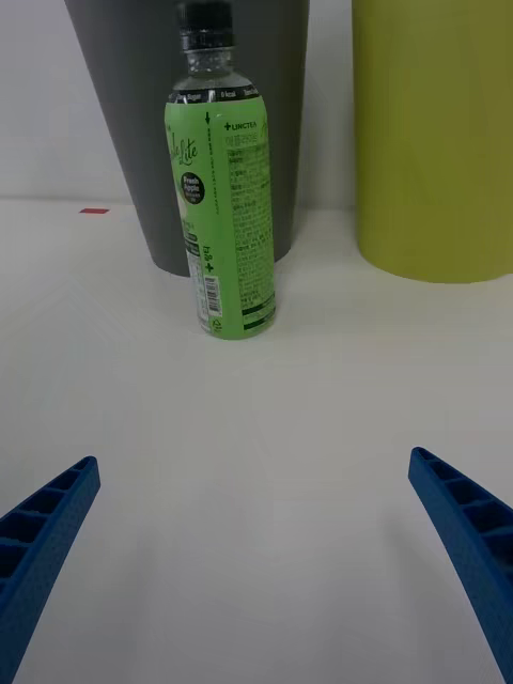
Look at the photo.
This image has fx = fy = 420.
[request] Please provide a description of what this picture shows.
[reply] A bottle with a green label and a black cap stands on a white surface in front of a dark grey container, with a yellow container to its right and blue gripper fingers in the foreground.
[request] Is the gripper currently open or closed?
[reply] The gripper is open.
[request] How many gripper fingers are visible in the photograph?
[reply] Two gripper fingers are visible.
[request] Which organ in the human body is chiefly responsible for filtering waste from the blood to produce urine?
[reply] The kidney
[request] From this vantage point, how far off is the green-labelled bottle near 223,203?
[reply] approx. 10.2 inches
